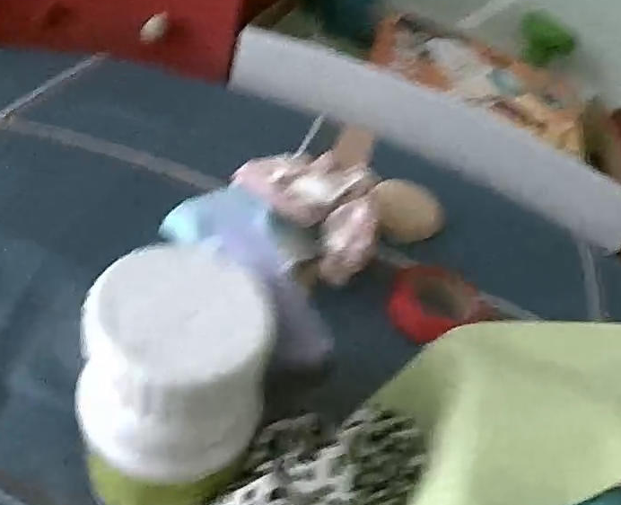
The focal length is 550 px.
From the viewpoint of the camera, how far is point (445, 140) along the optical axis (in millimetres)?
477

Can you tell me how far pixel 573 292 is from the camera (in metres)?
0.37

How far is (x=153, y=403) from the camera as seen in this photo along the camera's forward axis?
0.13m

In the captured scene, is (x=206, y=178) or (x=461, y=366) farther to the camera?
(x=206, y=178)

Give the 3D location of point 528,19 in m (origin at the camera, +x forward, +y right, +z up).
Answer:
(0.639, 0.273, 0.321)

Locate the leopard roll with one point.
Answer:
[298, 503]

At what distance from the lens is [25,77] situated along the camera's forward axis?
392 millimetres

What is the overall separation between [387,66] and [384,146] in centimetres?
14.2

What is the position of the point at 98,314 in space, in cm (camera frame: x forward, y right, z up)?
(13.3, -5.4, -1.4)

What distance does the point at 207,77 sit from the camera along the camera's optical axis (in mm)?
499

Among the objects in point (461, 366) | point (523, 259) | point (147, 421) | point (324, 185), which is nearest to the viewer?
point (147, 421)

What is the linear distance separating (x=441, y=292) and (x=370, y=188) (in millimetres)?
74

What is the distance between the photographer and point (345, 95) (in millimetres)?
478

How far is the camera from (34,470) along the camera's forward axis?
0.609ft

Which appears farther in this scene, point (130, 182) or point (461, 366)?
point (130, 182)

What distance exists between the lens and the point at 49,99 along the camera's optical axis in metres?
0.37

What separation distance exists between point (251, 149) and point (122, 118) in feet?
0.31

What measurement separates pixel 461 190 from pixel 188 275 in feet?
1.04
